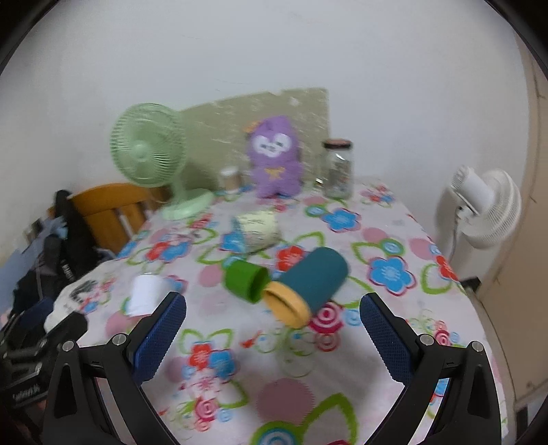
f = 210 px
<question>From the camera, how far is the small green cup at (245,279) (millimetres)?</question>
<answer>265 millimetres or so.</answer>
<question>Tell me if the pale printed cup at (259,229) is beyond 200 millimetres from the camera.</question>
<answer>Yes.</answer>
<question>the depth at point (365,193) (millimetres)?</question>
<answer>Approximately 521 millimetres.</answer>
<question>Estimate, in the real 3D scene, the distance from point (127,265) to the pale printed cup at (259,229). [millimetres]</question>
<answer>Close to 321 millimetres.</answer>
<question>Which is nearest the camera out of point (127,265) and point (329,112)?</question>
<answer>Point (127,265) is nearer.</answer>
